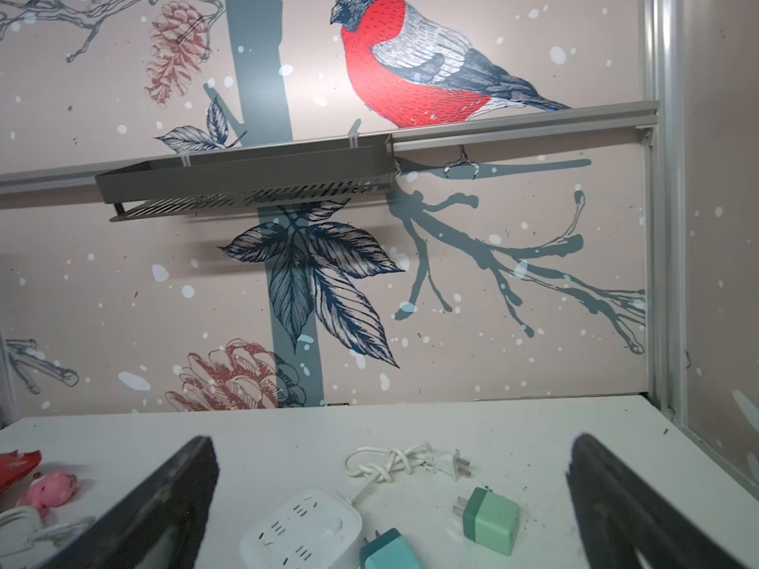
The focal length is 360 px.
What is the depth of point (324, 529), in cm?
33.9
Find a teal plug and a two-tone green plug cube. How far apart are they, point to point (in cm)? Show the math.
Teal plug: at (389, 545), depth ≈ 32.2 cm
Two-tone green plug cube: at (491, 514), depth ≈ 34.6 cm
Difference across the image ≈ 9.9 cm
Depth difference = 34.6 - 32.2 = 2.4 cm
Total distance = √(difference across the image² + depth difference²) = √(9.9² + 2.4²) = 10.2 cm
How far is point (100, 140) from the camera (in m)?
0.645
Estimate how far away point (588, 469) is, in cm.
8.5
